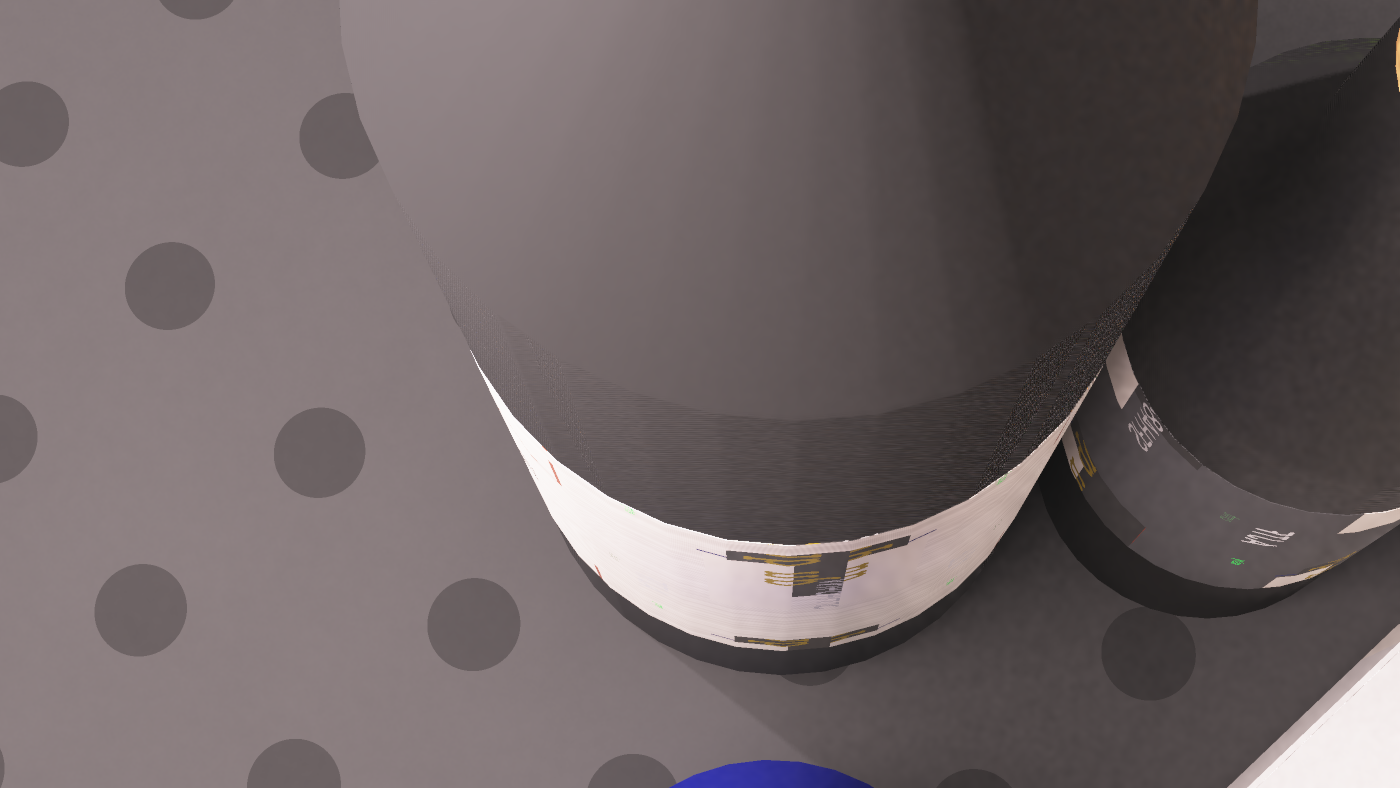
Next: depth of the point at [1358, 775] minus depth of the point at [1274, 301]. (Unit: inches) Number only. 4.6
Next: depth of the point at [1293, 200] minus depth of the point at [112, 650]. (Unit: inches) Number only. -6.6
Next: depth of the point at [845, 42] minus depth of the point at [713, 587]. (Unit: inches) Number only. -6.2
